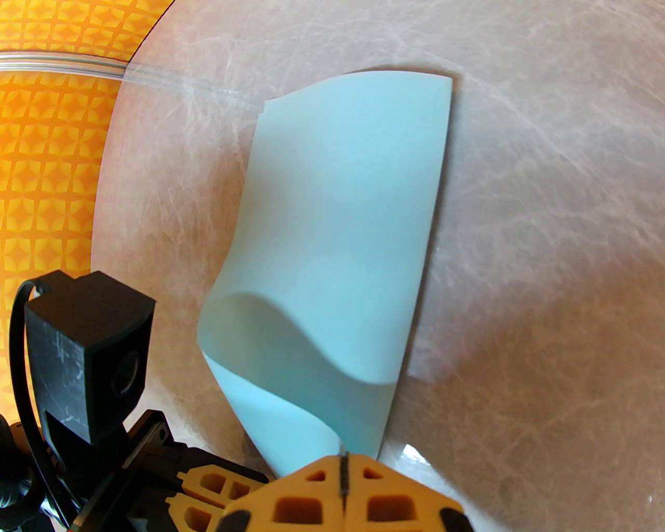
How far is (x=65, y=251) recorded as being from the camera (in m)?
0.51

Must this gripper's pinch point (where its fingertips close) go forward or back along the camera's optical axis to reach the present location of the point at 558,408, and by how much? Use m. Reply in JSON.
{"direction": "back", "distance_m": 0.021}

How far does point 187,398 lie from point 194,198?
4.99 inches

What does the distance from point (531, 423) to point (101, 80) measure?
2.706 ft

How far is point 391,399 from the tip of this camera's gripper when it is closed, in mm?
23

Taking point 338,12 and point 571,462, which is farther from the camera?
point 338,12

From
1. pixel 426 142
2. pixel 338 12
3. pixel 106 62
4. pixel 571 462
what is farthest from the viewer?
pixel 106 62

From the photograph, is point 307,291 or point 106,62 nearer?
point 307,291

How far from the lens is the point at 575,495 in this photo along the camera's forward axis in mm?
61

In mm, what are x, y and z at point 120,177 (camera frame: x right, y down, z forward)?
(-263, -130, 347)

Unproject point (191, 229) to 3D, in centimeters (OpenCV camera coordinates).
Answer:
(-8.5, -3.3, 19.1)

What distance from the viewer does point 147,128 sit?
28.2 cm

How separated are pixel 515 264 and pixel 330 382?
70mm

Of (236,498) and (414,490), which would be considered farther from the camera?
(236,498)

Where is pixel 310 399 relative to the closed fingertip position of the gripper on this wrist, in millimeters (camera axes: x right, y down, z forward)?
(-11, -9, 27)

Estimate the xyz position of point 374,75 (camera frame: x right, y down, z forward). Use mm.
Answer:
(13, -72, 103)

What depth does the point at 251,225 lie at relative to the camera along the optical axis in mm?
146

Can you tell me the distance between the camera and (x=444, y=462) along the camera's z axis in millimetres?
89

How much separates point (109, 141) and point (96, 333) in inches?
21.59

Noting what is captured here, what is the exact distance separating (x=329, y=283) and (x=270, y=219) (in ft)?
0.14

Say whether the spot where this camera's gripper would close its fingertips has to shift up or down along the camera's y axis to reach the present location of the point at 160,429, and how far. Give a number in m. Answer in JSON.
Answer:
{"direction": "down", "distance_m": 0.028}

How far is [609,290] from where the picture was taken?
0.200 feet

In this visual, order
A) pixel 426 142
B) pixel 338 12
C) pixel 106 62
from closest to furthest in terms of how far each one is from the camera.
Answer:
1. pixel 426 142
2. pixel 338 12
3. pixel 106 62

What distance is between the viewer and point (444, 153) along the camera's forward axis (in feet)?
0.29

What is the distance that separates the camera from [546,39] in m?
0.06

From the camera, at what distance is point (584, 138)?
62 mm
